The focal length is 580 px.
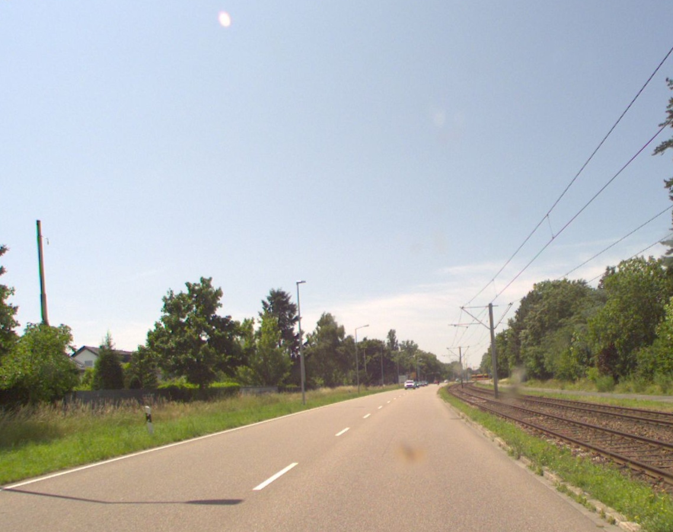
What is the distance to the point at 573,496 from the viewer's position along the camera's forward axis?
6.84m

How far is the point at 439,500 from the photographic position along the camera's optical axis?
690cm

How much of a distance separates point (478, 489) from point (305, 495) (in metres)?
2.48

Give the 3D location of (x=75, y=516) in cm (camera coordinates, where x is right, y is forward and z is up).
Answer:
(-318, 701, -304)

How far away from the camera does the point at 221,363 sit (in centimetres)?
4472

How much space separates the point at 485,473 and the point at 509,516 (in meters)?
3.26

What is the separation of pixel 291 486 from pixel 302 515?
2055 millimetres

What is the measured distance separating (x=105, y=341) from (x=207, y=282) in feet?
28.5

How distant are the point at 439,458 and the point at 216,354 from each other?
38368 millimetres

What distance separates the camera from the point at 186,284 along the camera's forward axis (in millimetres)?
45789

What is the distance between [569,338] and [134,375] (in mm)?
45819

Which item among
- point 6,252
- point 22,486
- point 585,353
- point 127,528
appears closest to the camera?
point 127,528

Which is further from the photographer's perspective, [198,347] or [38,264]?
[198,347]

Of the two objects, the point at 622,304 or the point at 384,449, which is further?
the point at 622,304

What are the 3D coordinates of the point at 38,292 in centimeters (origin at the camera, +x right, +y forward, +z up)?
(-1488, 3127, -155)

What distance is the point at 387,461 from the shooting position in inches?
436

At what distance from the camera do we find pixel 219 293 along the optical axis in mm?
45856

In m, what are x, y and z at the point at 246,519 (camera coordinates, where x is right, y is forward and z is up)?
(-1.03, 6.33, -2.86)

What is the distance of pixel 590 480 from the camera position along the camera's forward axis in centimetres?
713

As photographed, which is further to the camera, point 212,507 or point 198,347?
point 198,347

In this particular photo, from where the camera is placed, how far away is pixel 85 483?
9632 mm

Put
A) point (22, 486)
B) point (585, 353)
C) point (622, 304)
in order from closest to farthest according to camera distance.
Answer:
point (22, 486) < point (622, 304) < point (585, 353)

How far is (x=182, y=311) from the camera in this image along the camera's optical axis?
45659mm
